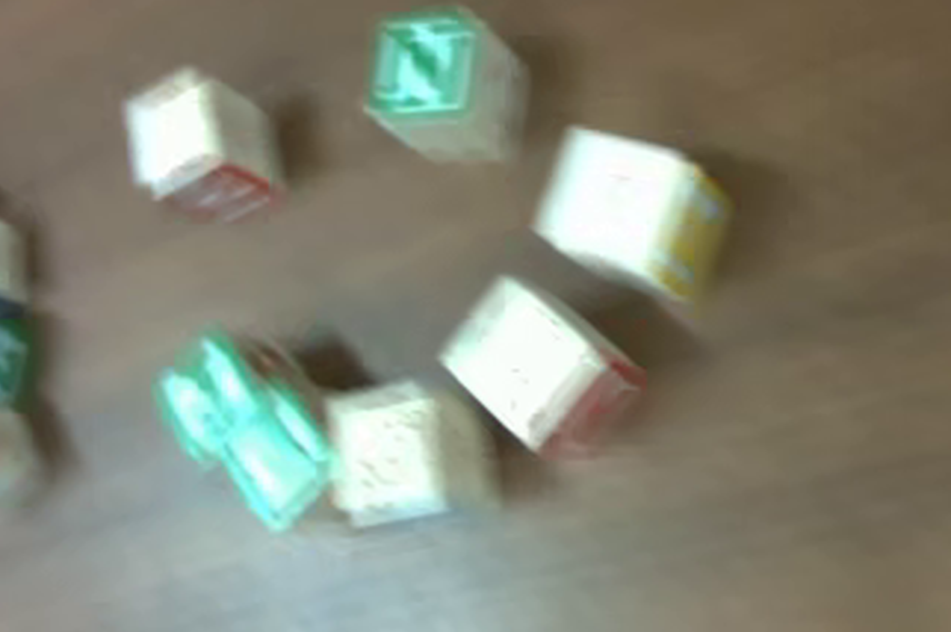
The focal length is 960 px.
### What would you say the width of the block near (530, 361) is?
Approximately 45 millimeters

